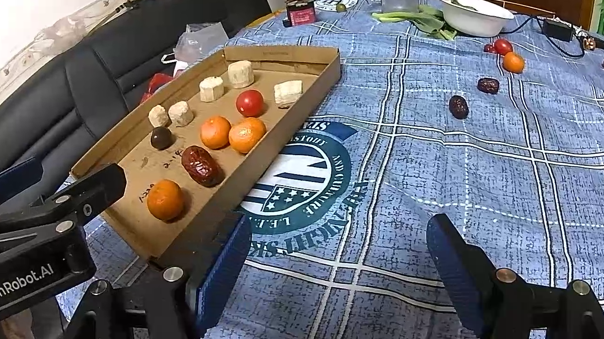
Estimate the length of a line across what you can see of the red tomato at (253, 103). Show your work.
Physical span ≈ 3.1 cm
Edge pixels: (235, 103), (264, 103)
Apparent span = 264 − 235 = 29 px
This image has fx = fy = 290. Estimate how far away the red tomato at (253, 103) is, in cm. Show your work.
Depth = focal length × physical span / apparent span = 290 × 3.1 / 29 = 31.0 cm
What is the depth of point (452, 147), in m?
0.243
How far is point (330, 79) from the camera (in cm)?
31.9
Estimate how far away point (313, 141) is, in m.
0.268
